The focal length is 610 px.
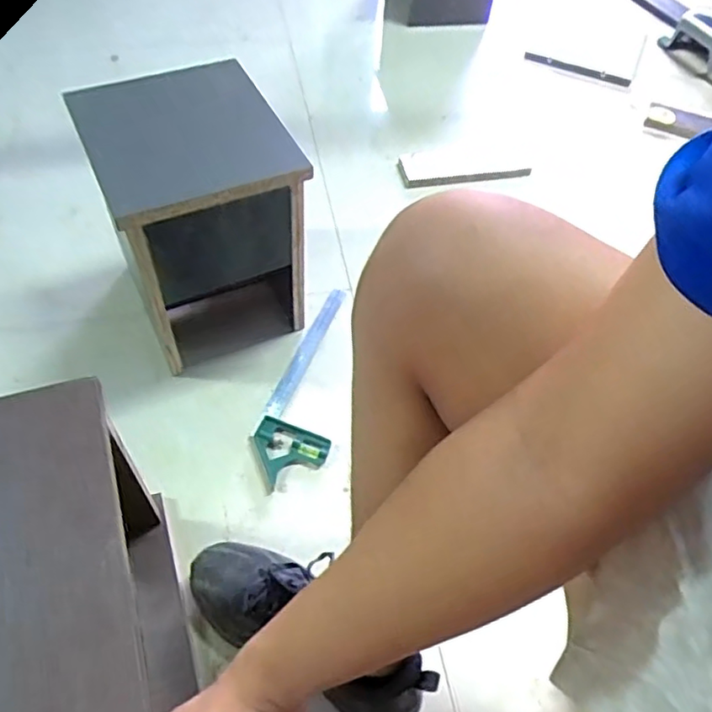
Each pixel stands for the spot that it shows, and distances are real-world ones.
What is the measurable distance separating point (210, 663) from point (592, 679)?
17.67 inches

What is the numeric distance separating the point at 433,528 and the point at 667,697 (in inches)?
7.43

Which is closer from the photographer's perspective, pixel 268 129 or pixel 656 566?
pixel 656 566

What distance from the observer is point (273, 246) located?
0.809 meters

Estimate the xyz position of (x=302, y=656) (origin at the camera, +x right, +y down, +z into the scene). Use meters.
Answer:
(-0.033, 0.185, 0.379)

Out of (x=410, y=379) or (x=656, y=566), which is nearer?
(x=656, y=566)

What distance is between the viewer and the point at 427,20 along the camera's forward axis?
1548 millimetres

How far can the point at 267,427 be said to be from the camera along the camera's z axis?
855 millimetres

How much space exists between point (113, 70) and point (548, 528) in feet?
5.283

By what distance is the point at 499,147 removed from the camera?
63.10 inches

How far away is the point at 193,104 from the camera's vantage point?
83.0cm

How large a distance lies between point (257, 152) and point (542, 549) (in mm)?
786

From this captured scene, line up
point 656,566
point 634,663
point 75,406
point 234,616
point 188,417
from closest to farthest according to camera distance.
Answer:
point 656,566, point 634,663, point 75,406, point 234,616, point 188,417

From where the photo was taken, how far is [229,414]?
0.874 m

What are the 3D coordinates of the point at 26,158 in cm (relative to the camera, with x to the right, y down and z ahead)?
(-62.0, -37.1, 115.4)

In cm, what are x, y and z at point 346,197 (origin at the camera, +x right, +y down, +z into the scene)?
(-2.1, -34.0, 131.4)

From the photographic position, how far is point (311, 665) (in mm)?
381

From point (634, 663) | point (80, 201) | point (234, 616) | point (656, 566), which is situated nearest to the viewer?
point (656, 566)

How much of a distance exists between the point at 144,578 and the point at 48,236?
2.411ft

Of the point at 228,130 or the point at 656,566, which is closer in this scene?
the point at 656,566

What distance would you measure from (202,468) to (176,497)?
0.169 feet

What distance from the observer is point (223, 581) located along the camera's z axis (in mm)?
682

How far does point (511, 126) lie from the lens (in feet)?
5.261
